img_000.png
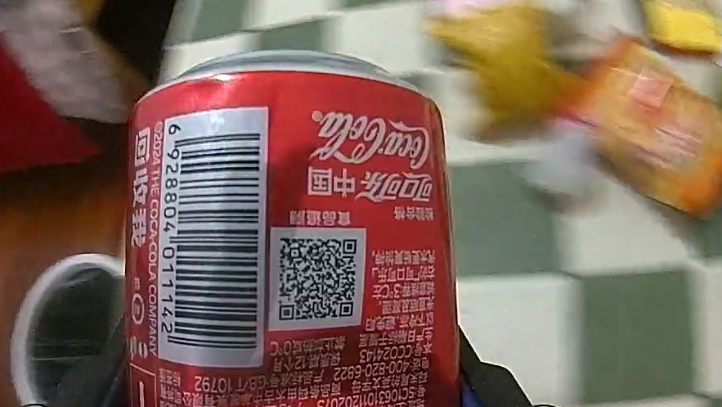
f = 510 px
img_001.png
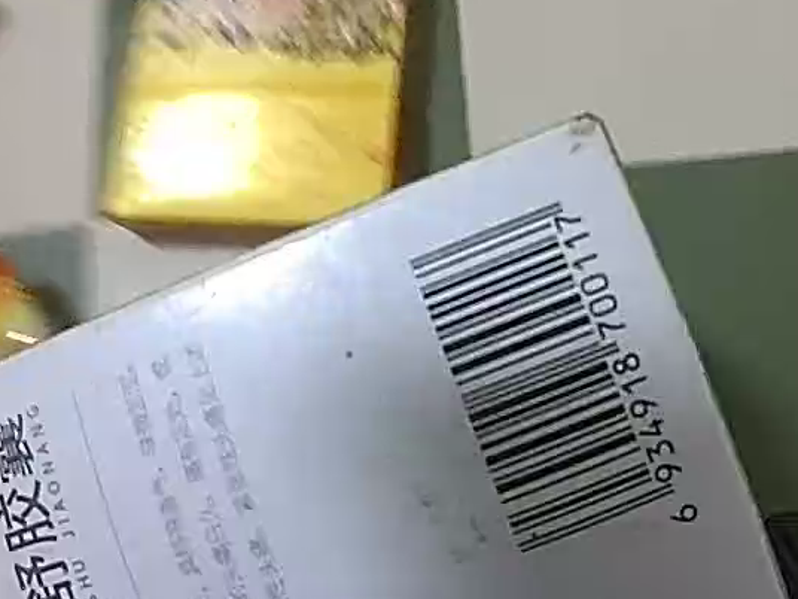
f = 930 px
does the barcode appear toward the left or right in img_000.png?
left
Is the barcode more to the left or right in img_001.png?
right
